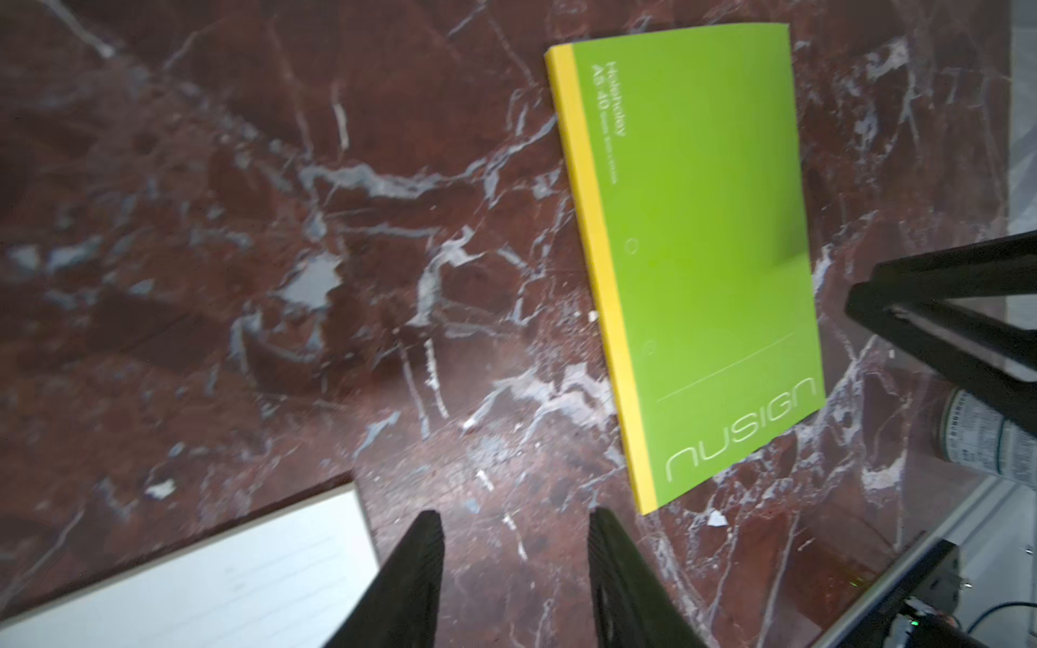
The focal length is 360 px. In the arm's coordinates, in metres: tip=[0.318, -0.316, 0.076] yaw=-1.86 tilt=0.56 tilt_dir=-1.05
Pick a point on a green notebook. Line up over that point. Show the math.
Green notebook: pixel (675, 106)
Going straight down, the gripper lands at: (457, 440)
Gap right in the picture ≈ 0.107 m
Gap up in the picture ≈ 0.141 m
Picture right, in the arm's axes = (cos(yaw), sin(yaw)) = (cos(-1.86), sin(-1.86)) = (-0.285, -0.958)
Picture up, in the arm's axes = (-sin(yaw), cos(yaw)) = (0.958, -0.285)
Move = gap right * picture right + gap up * picture up = 0.107 * (-0.285, -0.958) + 0.141 * (0.958, -0.285) = (0.105, -0.143) m
Target = tip + move = (0.318, -0.316) + (0.105, -0.143) = (0.423, -0.459) m
Length of the move = sqrt(0.105^2 + (-0.143)^2) = 0.177 m
Lined up already (within 0.02 m)? 0.177 >= 0.02, so no
